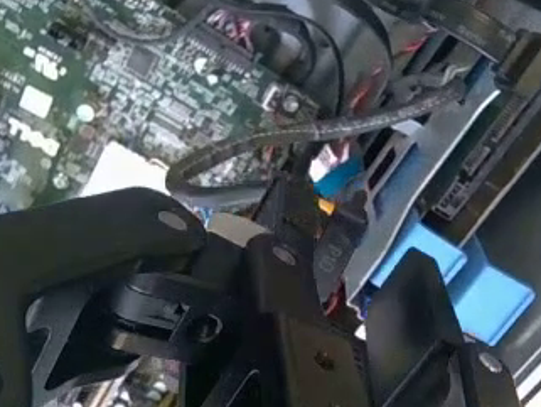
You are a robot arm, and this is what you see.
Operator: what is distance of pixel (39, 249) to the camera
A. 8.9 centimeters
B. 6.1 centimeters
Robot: A
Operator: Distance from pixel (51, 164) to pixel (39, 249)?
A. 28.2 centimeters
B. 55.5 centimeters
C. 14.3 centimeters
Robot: A
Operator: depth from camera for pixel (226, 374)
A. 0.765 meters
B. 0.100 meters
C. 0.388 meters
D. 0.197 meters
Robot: B
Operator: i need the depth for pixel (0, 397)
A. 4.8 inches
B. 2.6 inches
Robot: B
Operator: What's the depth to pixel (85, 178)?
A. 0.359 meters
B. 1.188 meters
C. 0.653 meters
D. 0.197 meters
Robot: A
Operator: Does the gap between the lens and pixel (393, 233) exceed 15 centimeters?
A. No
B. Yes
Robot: B
